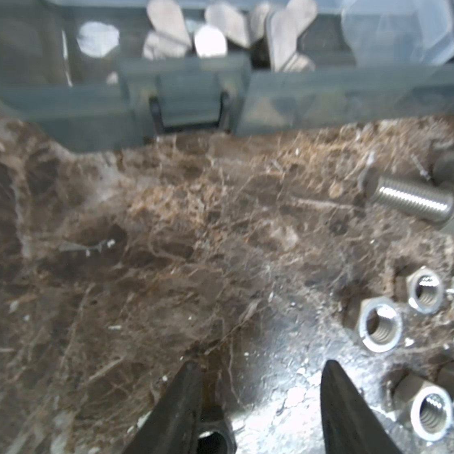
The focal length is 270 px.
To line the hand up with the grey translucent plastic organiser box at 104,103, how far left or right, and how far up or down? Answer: Left 1.8 in, up 3.2 in.
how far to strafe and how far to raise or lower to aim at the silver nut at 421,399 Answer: Right 3.0 in, down 1.6 in.
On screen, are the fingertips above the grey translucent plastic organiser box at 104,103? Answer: No.
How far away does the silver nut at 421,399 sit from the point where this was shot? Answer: 5.1 in.
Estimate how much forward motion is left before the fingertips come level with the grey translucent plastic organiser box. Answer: 0.9 in.
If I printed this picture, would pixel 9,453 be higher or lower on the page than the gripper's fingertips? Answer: Lower.
